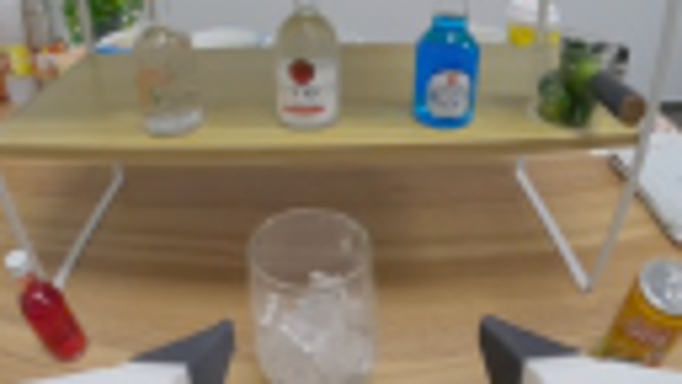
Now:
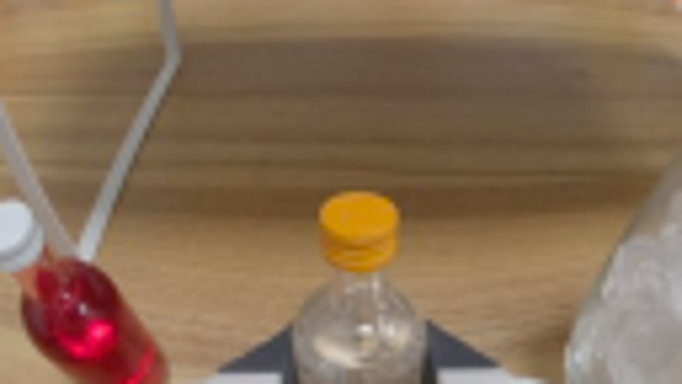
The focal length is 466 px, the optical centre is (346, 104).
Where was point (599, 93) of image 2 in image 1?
[407, 201]
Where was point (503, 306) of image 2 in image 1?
hidden
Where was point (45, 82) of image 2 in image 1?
[37, 186]
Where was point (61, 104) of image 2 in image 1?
[47, 202]
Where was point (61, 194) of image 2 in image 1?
[43, 255]
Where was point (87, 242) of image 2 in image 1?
[56, 283]
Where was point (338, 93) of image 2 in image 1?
[214, 204]
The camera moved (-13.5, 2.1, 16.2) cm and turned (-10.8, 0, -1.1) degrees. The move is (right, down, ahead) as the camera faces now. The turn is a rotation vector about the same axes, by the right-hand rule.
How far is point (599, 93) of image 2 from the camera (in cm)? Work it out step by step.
Match in image 1: (407, 201)
Lens distortion: too large to triangulate
Depth: about 32.7 cm
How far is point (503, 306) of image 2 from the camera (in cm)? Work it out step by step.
Match in image 1: hidden, so can't triangulate
Depth: about 18.5 cm
